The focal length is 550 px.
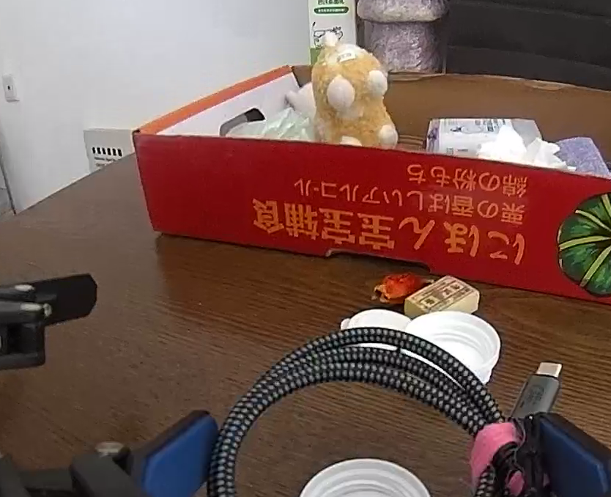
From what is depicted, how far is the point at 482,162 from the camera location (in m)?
0.247

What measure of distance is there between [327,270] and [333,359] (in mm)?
157

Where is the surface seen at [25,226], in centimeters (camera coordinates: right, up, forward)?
(-23.9, 2.2, 42.1)

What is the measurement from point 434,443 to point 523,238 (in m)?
0.119

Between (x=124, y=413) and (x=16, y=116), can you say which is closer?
(x=124, y=413)

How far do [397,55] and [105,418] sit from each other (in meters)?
0.657

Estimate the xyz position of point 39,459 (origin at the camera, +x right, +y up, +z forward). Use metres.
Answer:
(-0.115, -0.086, 0.199)

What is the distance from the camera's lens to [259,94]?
46.2cm

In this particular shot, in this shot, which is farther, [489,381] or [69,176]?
[69,176]

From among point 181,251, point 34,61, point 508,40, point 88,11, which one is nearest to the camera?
point 181,251

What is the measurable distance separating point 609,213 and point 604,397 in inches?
3.47

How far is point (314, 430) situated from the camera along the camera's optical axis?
205 millimetres

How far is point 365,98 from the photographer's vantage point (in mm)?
396

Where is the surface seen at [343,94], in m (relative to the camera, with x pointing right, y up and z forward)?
(0.025, 0.111, 0.383)

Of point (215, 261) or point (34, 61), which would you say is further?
point (34, 61)

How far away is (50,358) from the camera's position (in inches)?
10.21

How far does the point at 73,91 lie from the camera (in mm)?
1322

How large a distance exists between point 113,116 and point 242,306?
1.145 metres

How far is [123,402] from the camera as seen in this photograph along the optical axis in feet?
0.746

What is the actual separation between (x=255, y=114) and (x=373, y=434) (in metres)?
0.319

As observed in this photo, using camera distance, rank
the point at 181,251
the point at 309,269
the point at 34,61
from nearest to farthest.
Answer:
the point at 309,269 < the point at 181,251 < the point at 34,61

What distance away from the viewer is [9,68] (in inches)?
57.13

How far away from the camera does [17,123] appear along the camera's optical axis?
153.9 cm
